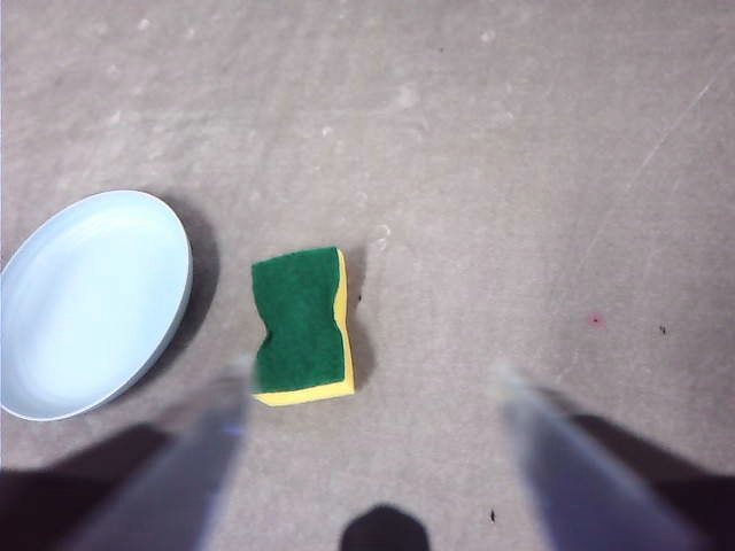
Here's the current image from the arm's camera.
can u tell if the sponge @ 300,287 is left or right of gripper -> left
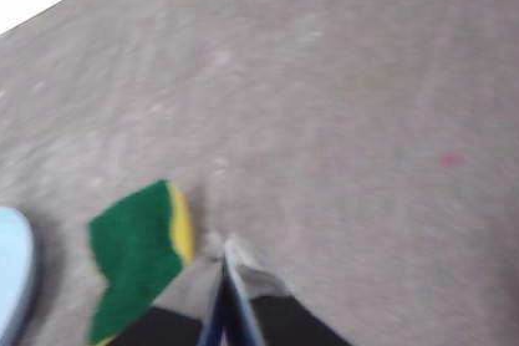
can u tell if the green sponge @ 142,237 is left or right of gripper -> left
